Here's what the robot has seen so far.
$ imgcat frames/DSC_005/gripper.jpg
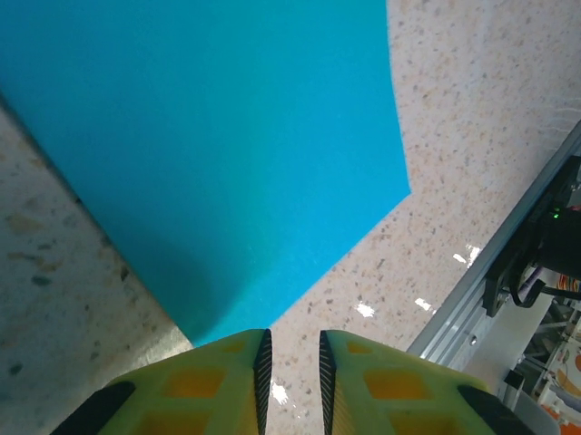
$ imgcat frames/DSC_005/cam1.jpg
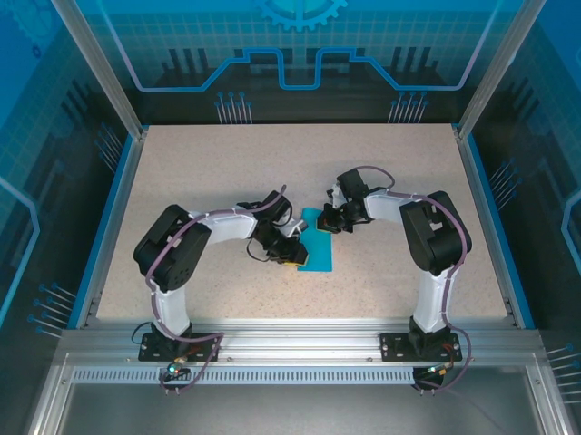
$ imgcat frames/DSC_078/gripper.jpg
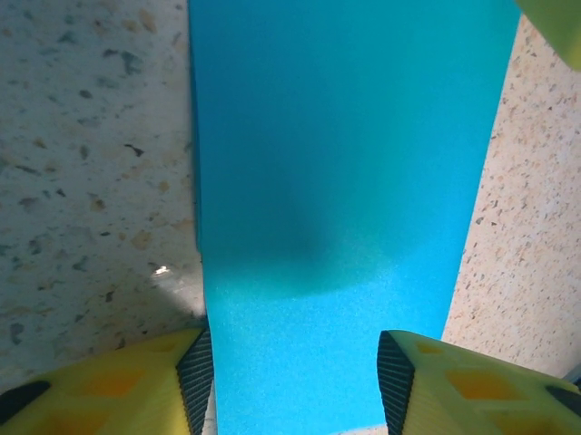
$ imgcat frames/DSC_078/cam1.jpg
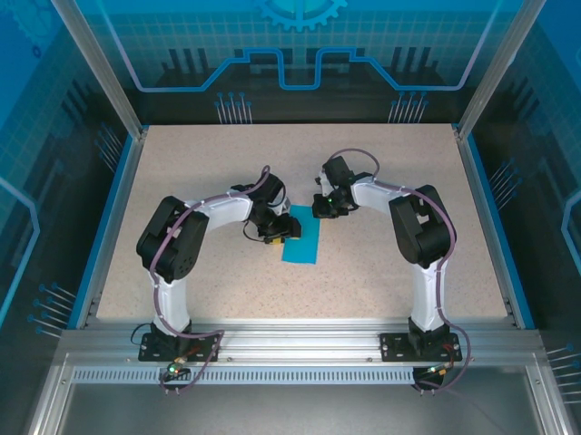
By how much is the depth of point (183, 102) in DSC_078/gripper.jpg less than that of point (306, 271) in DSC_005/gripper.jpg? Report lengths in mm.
57
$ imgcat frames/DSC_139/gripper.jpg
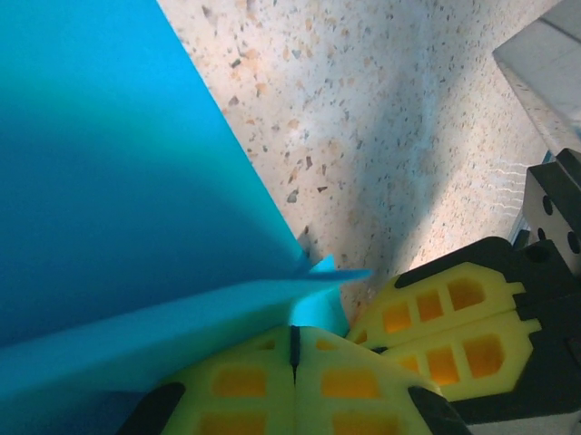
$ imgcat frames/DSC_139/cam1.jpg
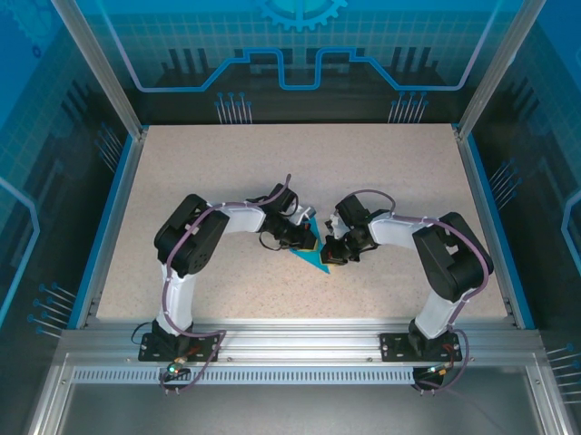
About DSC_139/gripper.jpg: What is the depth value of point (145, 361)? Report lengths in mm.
60
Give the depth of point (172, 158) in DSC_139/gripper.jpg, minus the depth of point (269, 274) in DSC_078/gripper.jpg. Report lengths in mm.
-35
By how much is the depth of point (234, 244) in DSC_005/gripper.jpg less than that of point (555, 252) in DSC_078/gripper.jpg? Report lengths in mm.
100
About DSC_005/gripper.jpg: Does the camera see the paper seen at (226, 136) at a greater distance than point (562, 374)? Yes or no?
No.
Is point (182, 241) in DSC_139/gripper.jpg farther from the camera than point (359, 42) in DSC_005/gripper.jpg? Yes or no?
No.
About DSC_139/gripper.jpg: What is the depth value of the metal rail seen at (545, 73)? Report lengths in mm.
61
